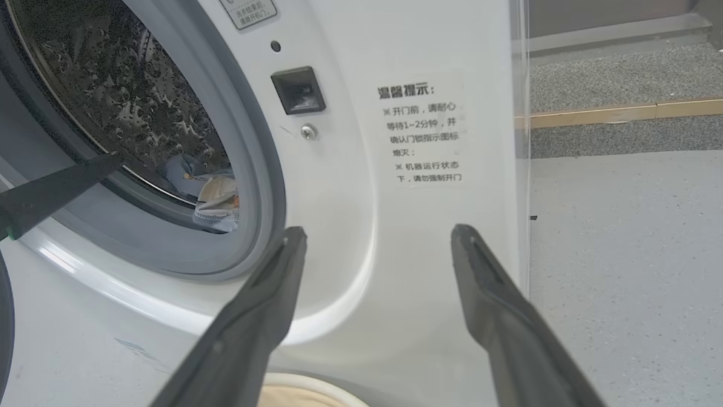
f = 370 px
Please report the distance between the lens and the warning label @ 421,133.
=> 14.9 centimetres
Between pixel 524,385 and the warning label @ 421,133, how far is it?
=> 10.5 centimetres
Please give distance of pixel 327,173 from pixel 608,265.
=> 58.1 centimetres
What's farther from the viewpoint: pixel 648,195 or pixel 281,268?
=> pixel 648,195
